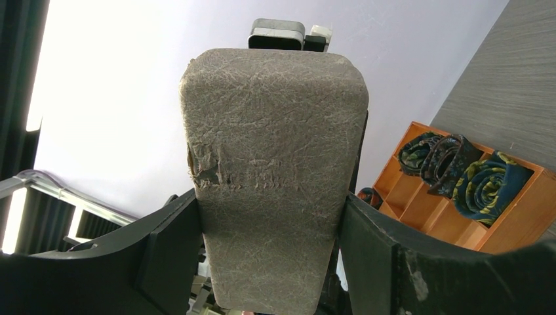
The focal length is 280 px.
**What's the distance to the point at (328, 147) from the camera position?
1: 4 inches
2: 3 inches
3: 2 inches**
1

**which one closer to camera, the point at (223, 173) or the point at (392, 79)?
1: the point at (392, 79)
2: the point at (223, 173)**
2

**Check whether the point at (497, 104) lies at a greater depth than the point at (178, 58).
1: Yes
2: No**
2

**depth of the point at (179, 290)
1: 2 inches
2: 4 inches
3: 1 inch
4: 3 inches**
2

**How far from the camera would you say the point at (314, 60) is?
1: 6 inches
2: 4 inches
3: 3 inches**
2

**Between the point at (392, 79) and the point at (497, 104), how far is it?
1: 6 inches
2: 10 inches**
2

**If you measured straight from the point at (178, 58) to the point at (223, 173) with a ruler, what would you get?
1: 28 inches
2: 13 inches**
1

